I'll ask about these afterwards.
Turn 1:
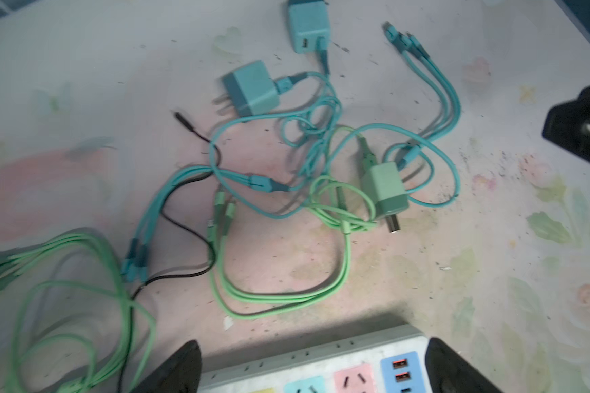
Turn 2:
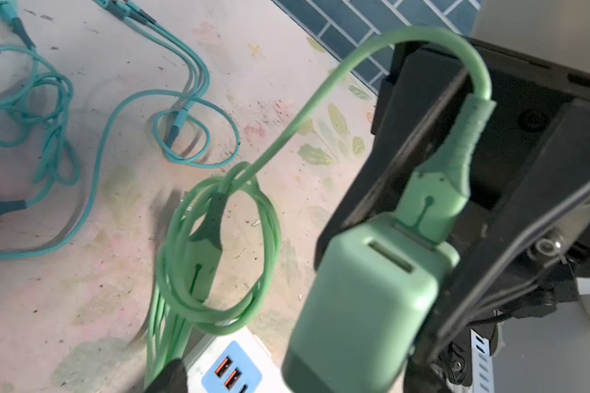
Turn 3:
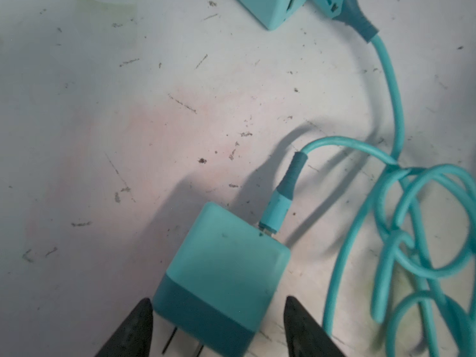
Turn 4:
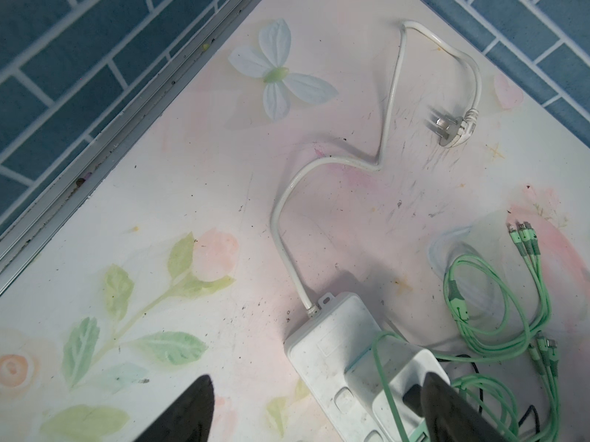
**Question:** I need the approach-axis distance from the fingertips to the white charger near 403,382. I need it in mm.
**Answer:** approx. 43 mm

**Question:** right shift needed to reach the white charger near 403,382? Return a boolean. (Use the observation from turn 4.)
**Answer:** true

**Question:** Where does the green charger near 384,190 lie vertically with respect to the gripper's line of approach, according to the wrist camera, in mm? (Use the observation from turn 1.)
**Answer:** 15 mm up

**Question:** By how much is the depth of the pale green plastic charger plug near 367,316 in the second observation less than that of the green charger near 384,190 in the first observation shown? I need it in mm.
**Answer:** 127 mm

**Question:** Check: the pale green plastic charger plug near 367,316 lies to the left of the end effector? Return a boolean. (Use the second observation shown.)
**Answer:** false

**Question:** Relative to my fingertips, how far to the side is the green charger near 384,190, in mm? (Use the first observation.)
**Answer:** 68 mm to the right

